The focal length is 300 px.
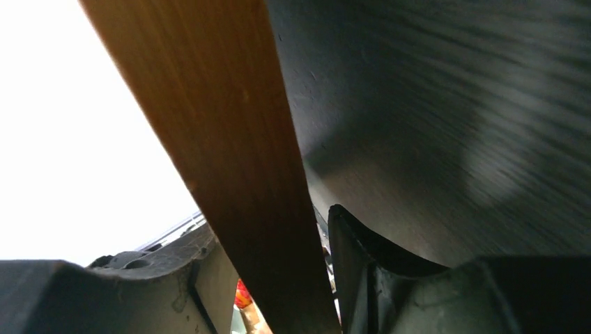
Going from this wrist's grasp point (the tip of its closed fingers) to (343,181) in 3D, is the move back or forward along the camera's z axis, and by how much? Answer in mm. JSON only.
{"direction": "forward", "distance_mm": 28}

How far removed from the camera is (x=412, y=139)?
2.99 inches

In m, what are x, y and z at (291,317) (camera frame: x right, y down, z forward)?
(0.000, 0.054, 0.111)

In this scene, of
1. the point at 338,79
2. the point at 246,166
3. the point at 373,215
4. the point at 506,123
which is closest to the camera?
the point at 506,123

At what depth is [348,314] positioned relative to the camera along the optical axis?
93 millimetres

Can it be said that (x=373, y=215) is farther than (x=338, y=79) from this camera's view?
Yes

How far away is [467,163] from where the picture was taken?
0.06m

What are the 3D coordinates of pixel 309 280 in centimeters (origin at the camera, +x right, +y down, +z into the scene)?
(0.6, 3.7, 10.0)

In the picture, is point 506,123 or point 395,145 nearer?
point 506,123

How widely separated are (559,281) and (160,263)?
0.07m

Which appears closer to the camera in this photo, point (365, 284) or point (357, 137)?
point (365, 284)

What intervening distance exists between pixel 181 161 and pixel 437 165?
5.9 centimetres

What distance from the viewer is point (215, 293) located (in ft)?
0.29

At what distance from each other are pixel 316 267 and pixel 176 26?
78mm

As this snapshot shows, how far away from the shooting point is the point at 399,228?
0.13 metres

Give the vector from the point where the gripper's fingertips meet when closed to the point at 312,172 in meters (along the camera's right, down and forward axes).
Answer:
(0.021, -0.016, 0.116)

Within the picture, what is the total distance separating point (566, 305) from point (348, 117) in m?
0.09

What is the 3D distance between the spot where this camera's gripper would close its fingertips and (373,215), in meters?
0.05

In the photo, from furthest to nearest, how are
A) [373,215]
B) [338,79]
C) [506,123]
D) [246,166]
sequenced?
[373,215]
[338,79]
[246,166]
[506,123]

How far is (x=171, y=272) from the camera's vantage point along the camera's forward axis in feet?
0.20

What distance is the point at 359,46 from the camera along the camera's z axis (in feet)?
0.24

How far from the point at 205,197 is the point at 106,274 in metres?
0.03

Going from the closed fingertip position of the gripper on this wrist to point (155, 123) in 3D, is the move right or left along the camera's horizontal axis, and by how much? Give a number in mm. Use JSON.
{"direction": "left", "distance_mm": 23}

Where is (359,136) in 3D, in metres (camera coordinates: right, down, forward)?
(0.025, -0.012, 0.110)

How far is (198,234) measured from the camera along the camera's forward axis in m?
0.10

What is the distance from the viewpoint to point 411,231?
0.387ft

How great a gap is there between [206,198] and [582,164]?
0.07m
